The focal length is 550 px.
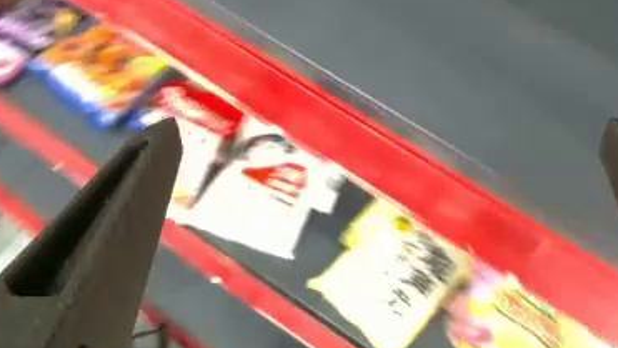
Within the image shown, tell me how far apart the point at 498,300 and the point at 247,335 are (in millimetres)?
614

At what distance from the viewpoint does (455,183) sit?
0.282 metres

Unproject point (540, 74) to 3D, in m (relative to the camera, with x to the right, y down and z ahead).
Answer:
(0.142, -0.061, 0.324)

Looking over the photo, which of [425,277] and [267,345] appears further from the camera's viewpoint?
[267,345]

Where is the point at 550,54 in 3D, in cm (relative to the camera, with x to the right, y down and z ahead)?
(15.4, -7.6, 33.4)

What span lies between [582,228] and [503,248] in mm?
41

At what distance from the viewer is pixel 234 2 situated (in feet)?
1.073

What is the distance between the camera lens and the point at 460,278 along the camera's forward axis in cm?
69.1

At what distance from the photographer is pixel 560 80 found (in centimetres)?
32.3

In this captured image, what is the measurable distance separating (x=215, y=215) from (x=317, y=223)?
0.433ft

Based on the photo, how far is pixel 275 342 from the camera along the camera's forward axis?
1.057 meters

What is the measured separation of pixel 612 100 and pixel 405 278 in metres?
0.408

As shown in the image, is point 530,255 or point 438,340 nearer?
point 530,255

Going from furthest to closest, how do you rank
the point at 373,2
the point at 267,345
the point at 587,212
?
the point at 267,345 > the point at 373,2 > the point at 587,212

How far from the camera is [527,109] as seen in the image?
30.7cm

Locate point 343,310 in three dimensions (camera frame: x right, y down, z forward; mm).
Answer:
(43, 165, 661)

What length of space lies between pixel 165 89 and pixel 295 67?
0.498 metres

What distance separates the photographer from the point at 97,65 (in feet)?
2.556

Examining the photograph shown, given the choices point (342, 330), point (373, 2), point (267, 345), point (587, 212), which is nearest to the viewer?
point (587, 212)

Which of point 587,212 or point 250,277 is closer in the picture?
point 587,212

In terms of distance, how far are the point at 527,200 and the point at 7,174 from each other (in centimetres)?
118.6

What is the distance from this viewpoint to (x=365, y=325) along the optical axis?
65.5 centimetres

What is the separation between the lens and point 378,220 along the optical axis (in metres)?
0.710
